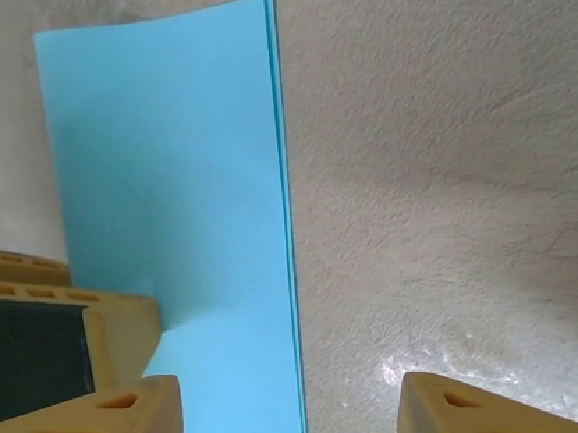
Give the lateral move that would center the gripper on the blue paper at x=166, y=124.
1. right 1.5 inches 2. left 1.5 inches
2. left 1.5 inches
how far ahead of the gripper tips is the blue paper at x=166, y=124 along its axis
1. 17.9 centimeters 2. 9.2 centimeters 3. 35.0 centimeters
2. 9.2 centimeters
